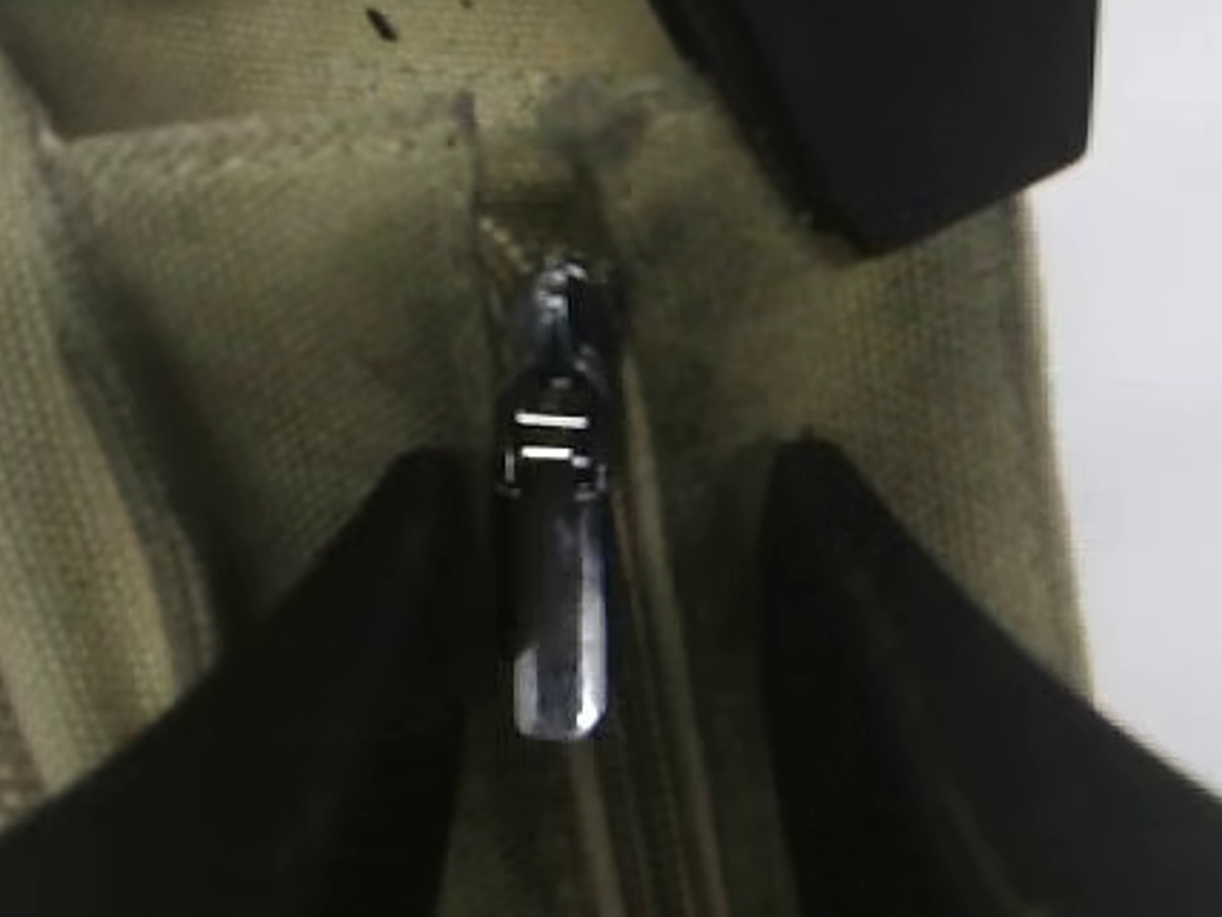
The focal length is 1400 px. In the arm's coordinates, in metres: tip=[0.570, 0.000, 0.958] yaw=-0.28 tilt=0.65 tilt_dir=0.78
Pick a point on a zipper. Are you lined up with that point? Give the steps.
Zipper: at (561, 601)
Where the gripper would land if lowered straight down: (624, 571)
Offset right in the picture ≈ -0.007 m
Offset up in the picture ≈ -0.001 m
Picture right, in the arm's axes = (cos(yaw), sin(yaw)) = (cos(-0.28), sin(-0.28)) = (0.961, -0.276)
Picture up, in the arm's axes = (-sin(yaw), cos(yaw)) = (0.276, 0.961)
Move = offset right × picture right + offset up × picture up = -0.007 × (0.961, -0.276) + (-0.001) × (0.276, 0.961) = (-0.007, 0.001) m
Target = tip + move = (0.570, 0.000) + (-0.007, 0.001) = (0.563, 0.001) m
Distance to move = √((-0.007)² + 0.001²) = 0.007 m
Lined up (within 0.02 m)? 0.007 < 0.02, so yes
